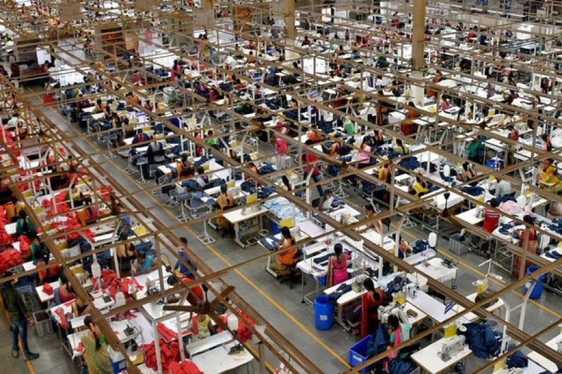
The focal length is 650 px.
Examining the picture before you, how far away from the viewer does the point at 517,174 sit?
19.4 meters

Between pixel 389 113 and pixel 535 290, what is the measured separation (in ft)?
33.8

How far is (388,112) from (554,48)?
1041 centimetres

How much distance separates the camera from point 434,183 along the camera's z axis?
11.2m

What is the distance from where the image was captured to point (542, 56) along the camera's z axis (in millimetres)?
22328

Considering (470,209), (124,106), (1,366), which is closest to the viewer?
(1,366)

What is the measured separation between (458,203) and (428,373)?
628 cm

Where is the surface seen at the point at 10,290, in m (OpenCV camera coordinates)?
(-4.94, 1.89, 11.84)

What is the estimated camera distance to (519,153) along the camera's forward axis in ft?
61.6

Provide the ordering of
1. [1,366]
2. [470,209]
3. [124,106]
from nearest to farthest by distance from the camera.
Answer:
[1,366]
[470,209]
[124,106]

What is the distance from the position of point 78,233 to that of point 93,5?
3196 cm

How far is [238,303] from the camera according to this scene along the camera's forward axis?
311 inches

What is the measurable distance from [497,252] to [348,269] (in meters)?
4.44

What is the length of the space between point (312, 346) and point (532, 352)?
4.03 m

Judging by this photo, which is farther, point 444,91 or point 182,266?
point 444,91

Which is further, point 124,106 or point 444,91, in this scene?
point 124,106

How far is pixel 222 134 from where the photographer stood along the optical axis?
14.7m

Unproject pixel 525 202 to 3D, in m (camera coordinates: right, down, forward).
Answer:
(5.91, 0.38, 15.64)

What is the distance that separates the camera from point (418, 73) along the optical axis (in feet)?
79.2

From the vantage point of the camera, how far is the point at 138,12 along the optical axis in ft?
111

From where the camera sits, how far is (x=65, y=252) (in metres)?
14.3

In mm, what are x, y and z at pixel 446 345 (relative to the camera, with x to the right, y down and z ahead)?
(2740, 2637, 10734)

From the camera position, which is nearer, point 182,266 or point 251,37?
point 182,266
